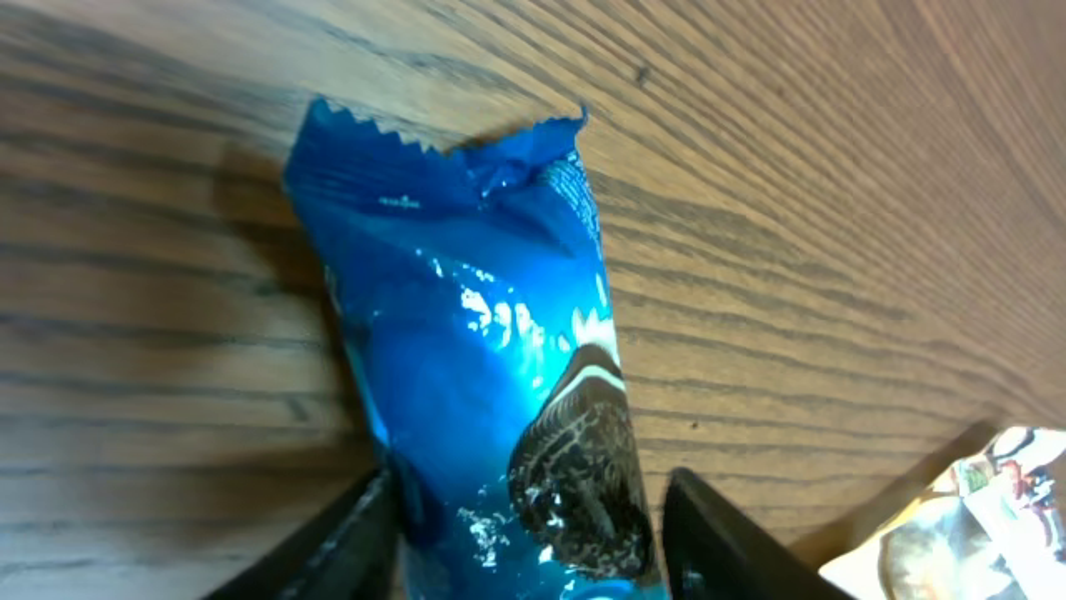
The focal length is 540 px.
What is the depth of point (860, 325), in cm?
20.0
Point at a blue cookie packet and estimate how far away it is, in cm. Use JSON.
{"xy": [475, 360], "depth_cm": 7.6}
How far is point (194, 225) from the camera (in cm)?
8.7
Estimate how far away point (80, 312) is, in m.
0.081
